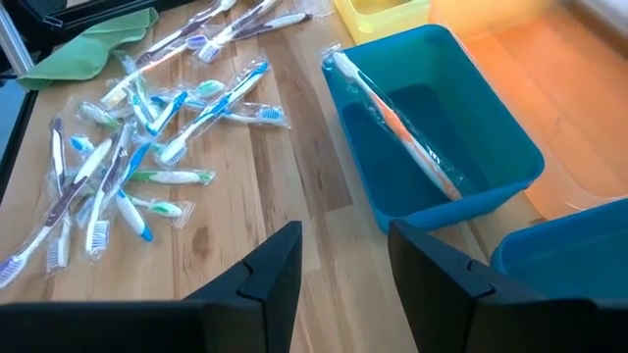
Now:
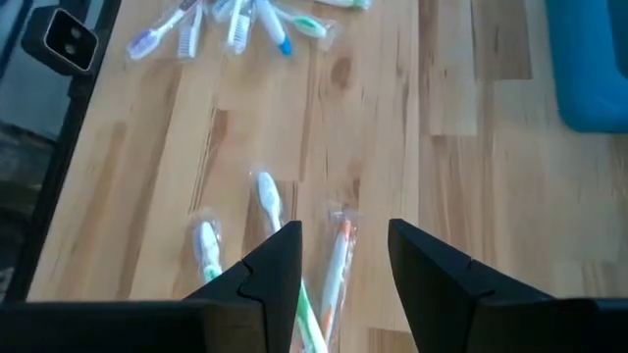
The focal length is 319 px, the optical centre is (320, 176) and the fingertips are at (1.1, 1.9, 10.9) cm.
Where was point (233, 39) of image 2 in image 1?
[90, 247]
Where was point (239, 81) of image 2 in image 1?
[109, 278]
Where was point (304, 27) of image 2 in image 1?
[161, 213]
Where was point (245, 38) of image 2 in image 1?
[104, 241]
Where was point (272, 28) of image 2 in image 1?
[133, 221]
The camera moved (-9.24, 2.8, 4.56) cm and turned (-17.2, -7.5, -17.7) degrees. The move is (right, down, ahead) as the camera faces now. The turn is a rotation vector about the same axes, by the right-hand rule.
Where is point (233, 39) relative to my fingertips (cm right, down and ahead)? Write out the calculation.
Same point in image 1: (90, 247)
Lens distortion: small
Corrected for the turn = (90, 247) rotated by (17.2, 7.5, 17.7) degrees = (150, 88)
Parallax in x = 150 - 233 = -83 px
Pixels from centre = 150 - 320 = -170 px
Depth = (focal length × move right - pixels from centre × move ahead) / parallax = (319 × (-9.24) - (-170) × 4.56) / (-83) = (-2947.56 - (-775.2)) / (-83) = -2172.36 / (-83) = 26.2 cm
Right of the camera = (x - centre x) × depth / focal length = (233 - 320) × 26.2 / 319 = -7.1 cm
Down from the camera = (y - centre y) × depth / focal length = (39 - 176) × 26.2 / 319 = -11.3 cm
From the fingertips = (right, down, depth) - fingertips = (-7.1, -11.3, 26.2) - (1.1, 1.9, 10.9) = (-8.2, -13.2, 15.3) cm
Would closing now pinch that exact spot? no
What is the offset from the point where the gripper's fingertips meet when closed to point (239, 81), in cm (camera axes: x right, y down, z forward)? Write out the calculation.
Same point in image 1: (109, 278)
Lens distortion: small
Corrected for the turn = (109, 278) rotated by (17.2, 7.5, 17.7) degrees = (163, 121)
Parallax in x = 163 - 239 = -76 px
Pixels from centre = 163 - 320 = -157 px
Depth = (focal length × move right - pixels from centre × move ahead) / parallax = (319 × (-9.24) - (-157) × 4.56) / (-76) = (-2947.56 - (-715.92)) / (-76) = -2231.64 / (-76) = 29.4 cm
Right of the camera = (x - centre x) × depth / focal length = (239 - 320) × 29.4 / 319 = -7.5 cm
Down from the camera = (y - centre y) × depth / focal length = (81 - 176) × 29.4 / 319 = -8.8 cm
From the fingertips = (right, down, depth) - fingertips = (-7.5, -8.8, 29.4) - (1.1, 1.9, 10.9) = (-8.6, -10.7, 18.5) cm
Would closing now pinch that exact spot? no
